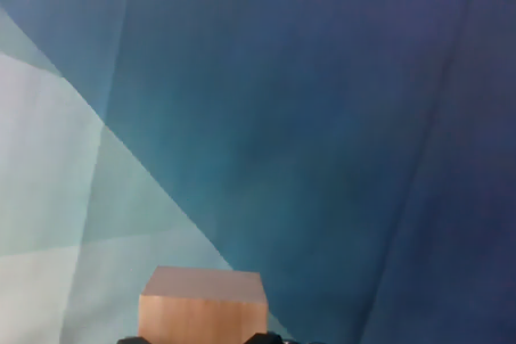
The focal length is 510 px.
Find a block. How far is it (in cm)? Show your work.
Position in the image: (203, 305)
Edges: (139, 313), (267, 318)
Span in pixels = sqrt((267 - 139)^2 + (318 - 313)^2) = 128 px
Actual span ≈ 4.2 cm
Distance from the camera = focal length * actual span / span in pixels = 510 * 4.2 / 128 = 16.7 cm
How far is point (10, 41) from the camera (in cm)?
36.3
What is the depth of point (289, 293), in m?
0.361
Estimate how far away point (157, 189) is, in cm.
36.4
